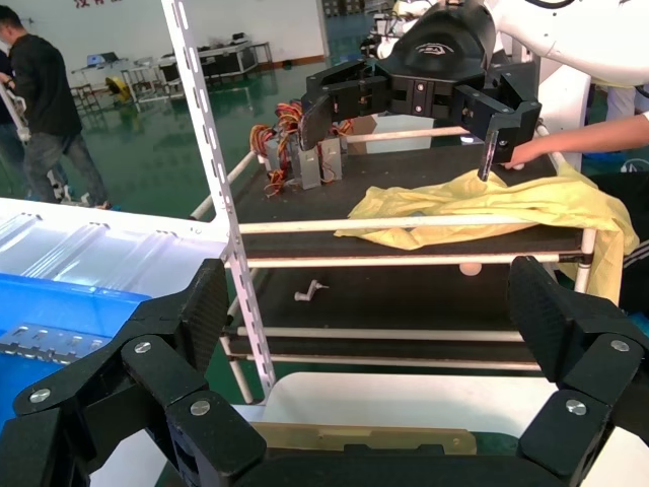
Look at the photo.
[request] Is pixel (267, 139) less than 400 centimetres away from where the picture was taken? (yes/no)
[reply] Yes.
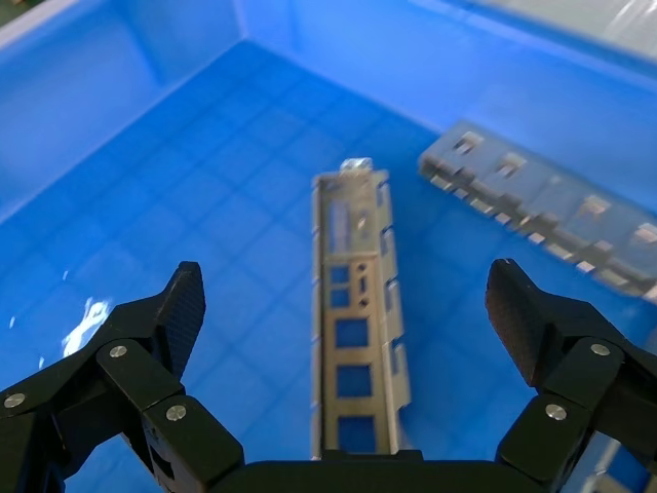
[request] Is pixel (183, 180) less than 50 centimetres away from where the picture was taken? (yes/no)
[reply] Yes.
